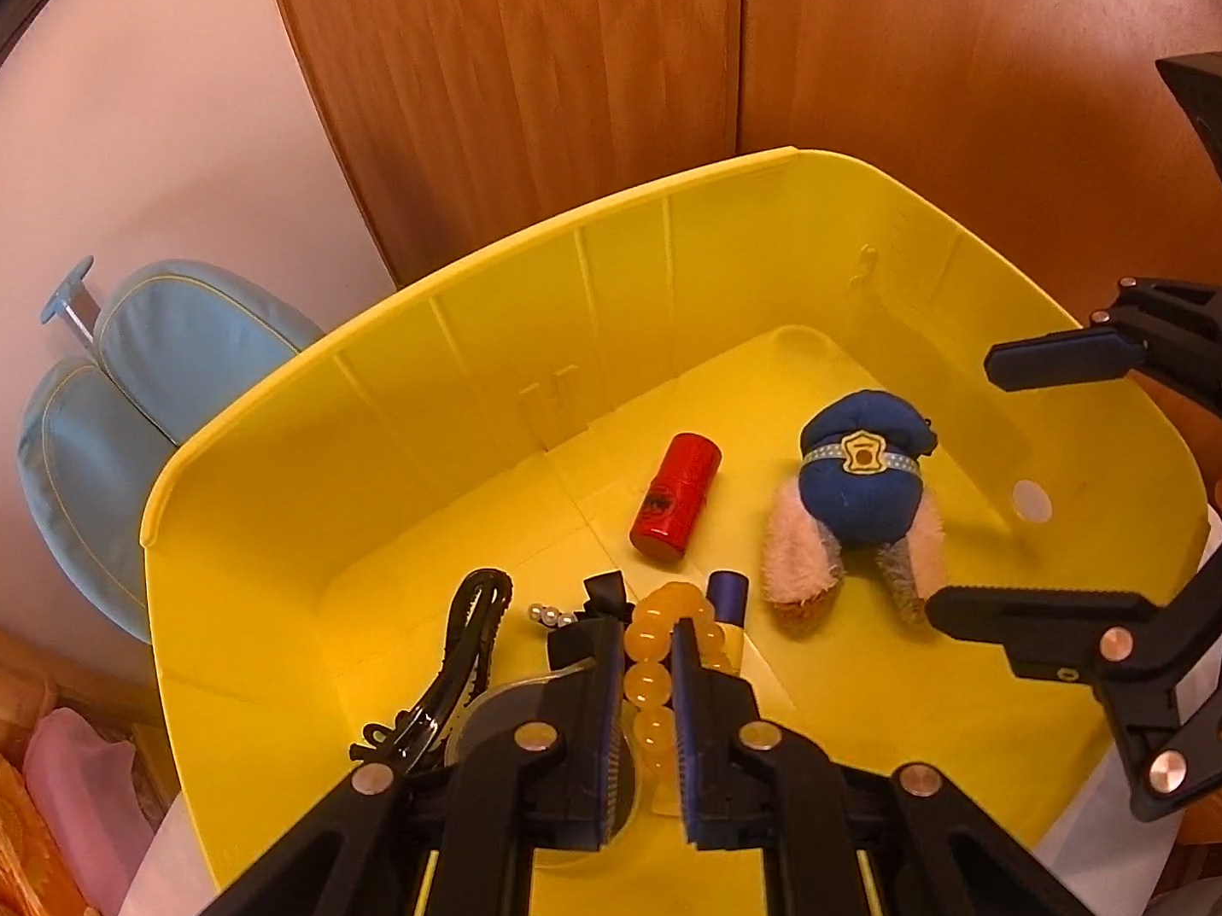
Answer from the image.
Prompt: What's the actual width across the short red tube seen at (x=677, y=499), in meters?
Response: 0.025 meters

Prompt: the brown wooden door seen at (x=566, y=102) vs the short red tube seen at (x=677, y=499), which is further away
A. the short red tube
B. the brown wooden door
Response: B

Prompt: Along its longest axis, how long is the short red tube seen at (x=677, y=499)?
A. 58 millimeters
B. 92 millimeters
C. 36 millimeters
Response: A

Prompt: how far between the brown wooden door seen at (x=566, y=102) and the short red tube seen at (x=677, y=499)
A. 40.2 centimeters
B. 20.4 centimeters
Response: A

